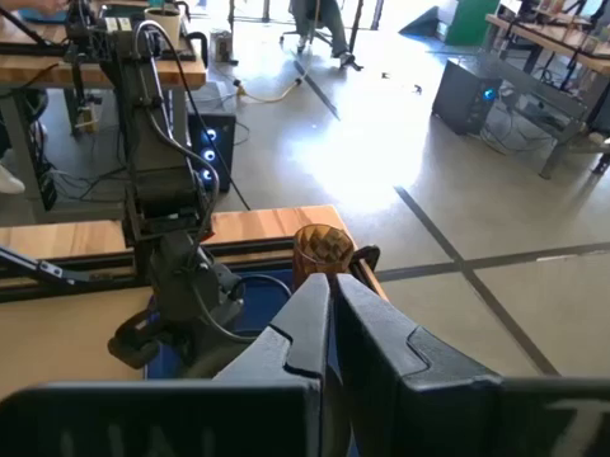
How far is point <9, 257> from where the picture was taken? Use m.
The depth of point <9, 257> is 0.600 m.
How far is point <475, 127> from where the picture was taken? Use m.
The depth of point <475, 127> is 3.810 m.
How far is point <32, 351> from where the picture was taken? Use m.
The depth of point <32, 351> is 0.588 m.
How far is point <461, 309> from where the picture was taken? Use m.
The depth of point <461, 309> is 2.027 m.
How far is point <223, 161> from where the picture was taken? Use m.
The depth of point <223, 161> is 2.265 m.
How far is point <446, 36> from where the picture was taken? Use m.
The depth of point <446, 36> is 5.242 m.
